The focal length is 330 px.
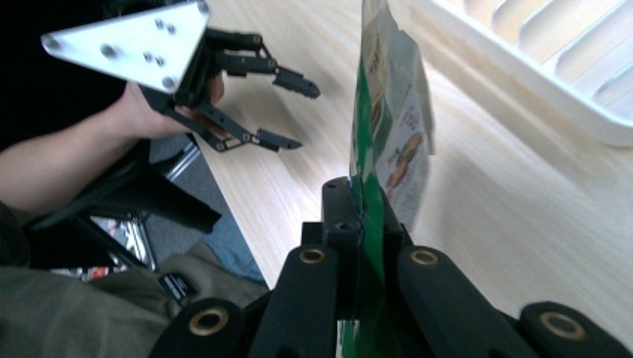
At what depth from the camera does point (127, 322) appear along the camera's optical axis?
13.79 inches

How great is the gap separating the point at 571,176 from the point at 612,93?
0.195 feet

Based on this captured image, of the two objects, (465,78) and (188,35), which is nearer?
(188,35)

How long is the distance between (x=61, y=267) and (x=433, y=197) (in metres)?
1.262

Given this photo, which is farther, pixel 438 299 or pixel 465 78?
pixel 465 78

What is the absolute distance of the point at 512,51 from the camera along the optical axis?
0.633 feet

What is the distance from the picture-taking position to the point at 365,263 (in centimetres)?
7.9

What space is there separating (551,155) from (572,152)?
0.037 ft

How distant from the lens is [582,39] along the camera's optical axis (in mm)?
221

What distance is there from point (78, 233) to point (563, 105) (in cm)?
143.5

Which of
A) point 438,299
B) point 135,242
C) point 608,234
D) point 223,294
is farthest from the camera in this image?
point 135,242

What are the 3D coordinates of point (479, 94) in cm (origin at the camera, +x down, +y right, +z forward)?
(-6.5, 12.6, 24.7)

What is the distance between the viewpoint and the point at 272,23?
14.92 inches

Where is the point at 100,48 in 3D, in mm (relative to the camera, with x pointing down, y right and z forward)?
(-85, -138, 207)

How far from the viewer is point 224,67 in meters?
0.263

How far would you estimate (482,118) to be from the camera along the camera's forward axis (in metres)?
0.243

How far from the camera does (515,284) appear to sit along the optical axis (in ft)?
0.686
